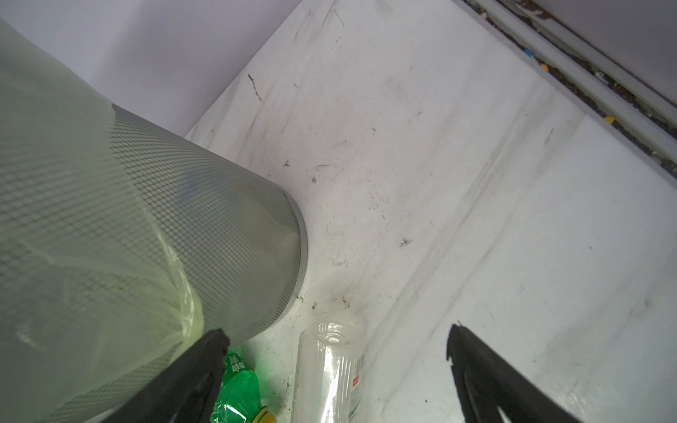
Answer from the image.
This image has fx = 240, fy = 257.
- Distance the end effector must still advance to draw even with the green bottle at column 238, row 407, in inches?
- 3.4 inches along the approach axis.
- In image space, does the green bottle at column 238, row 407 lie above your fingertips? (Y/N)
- N.
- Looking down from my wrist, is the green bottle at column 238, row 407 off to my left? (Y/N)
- Y
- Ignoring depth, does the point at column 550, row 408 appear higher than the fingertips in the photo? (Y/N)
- N.
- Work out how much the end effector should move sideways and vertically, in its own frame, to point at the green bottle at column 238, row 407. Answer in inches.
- Go 4.4 inches to the left and 9.0 inches down.
